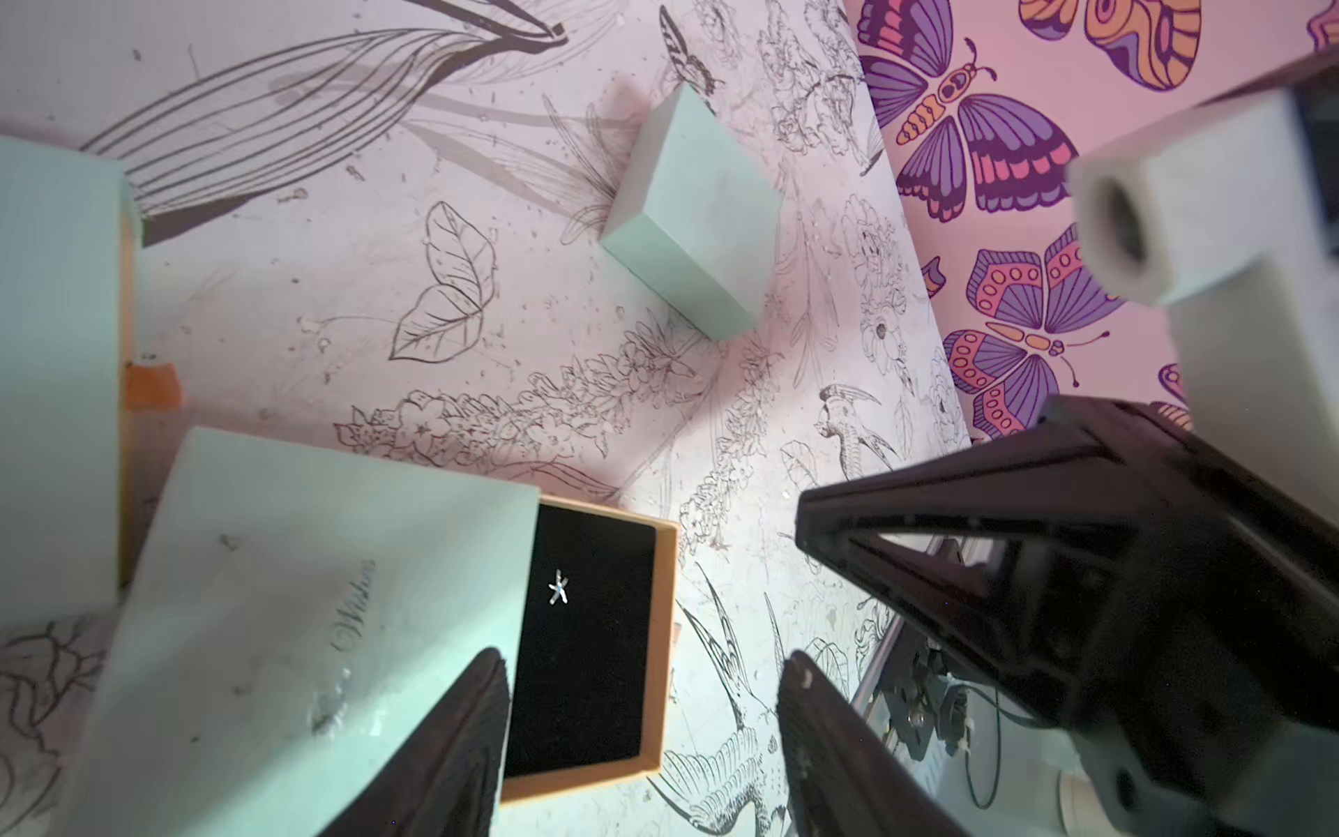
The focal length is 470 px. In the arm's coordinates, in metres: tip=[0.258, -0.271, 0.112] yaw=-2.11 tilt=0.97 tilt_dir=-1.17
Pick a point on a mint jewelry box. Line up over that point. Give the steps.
Mint jewelry box: at (291, 615)
Where the gripper would land: (502, 631)
Offset right in the picture ≈ -0.054 m
Offset up in the picture ≈ 0.008 m
Picture right, in the arm's axes = (cos(yaw), sin(yaw)) = (cos(-2.11), sin(-2.11)) = (-0.513, -0.858)
Picture up, in the arm's axes = (-sin(yaw), cos(yaw)) = (0.858, -0.513)
Move = offset right × picture right + offset up × picture up = -0.054 × (-0.513, -0.858) + 0.008 × (0.858, -0.513) = (0.035, 0.042) m
New position = tip + move = (0.258, -0.271) + (0.035, 0.042) = (0.293, -0.229) m
Length of the move = √(0.035² + 0.042²) = 0.055 m
Lined up already (within 0.02 m)? 0.055 ≥ 0.02, so no
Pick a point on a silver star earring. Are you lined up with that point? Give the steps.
Silver star earring: at (556, 587)
Where the gripper would land: (502, 631)
Offset right in the picture ≈ 0.026 m
Offset up in the picture ≈ 0.010 m
Picture right, in the arm's axes = (cos(yaw), sin(yaw)) = (cos(-2.11), sin(-2.11)) = (-0.513, -0.858)
Picture up, in the arm's axes = (-sin(yaw), cos(yaw)) = (0.858, -0.513)
Move = offset right × picture right + offset up × picture up = 0.026 × (-0.513, -0.858) + 0.010 × (0.858, -0.513) = (-0.005, -0.027) m
New position = tip + move = (0.258, -0.271) + (-0.005, -0.027) = (0.253, -0.298) m
Length of the move = √((-0.005)² + (-0.027)²) = 0.027 m
Lined up (within 0.02 m)? 0.027 ≥ 0.02, so no
